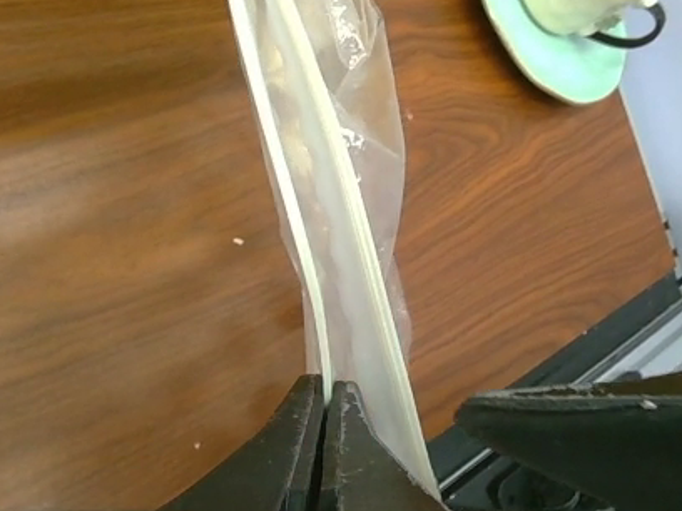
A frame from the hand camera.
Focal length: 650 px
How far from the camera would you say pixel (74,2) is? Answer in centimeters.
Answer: Approx. 33.7 centimeters.
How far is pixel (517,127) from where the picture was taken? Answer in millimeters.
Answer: Approx. 521 millimeters.
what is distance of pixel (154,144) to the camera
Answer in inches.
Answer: Approx. 13.7 inches.
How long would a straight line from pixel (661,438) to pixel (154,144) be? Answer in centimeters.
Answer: Approx. 28.7 centimeters.
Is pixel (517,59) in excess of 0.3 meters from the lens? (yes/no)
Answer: Yes.
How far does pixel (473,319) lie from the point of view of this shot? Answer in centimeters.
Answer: Approx. 45.6 centimeters.
